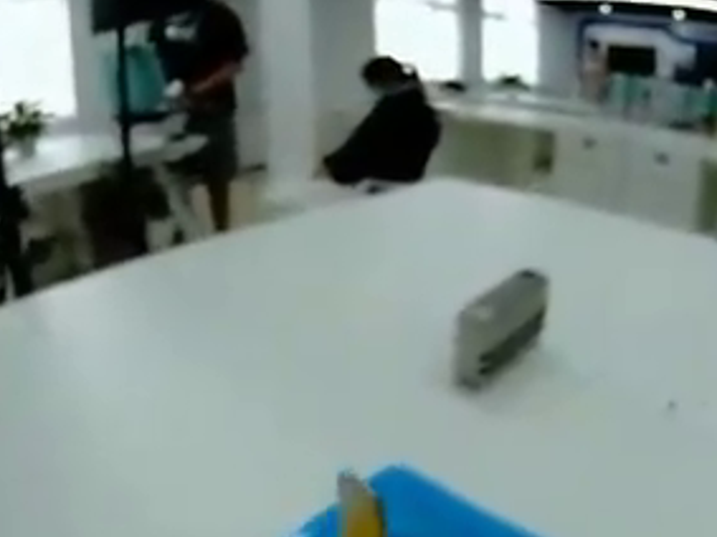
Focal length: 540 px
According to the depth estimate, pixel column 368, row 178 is two hundred two centimetres from the camera.
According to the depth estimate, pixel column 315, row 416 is forty centimetres from the camera.
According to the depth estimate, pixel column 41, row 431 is thirty-seven centimetres from the camera.
